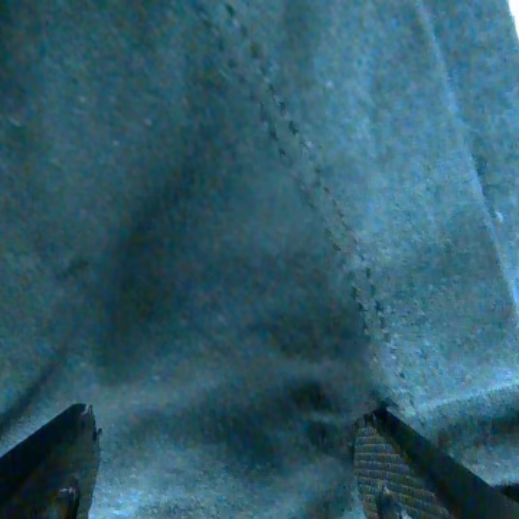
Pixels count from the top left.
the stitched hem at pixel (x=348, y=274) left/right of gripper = right
